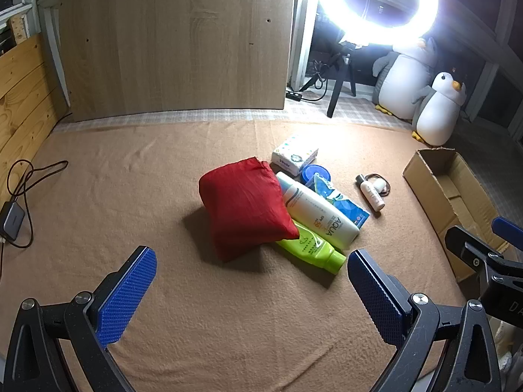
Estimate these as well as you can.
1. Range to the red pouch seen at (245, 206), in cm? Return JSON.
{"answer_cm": 29}
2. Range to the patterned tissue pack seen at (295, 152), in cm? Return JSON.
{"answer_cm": 42}
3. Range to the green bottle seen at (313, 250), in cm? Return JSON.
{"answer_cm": 30}
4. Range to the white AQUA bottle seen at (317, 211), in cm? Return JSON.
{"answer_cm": 33}
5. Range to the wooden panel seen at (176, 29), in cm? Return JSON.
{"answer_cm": 42}
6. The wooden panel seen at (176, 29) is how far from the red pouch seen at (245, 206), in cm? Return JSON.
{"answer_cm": 42}
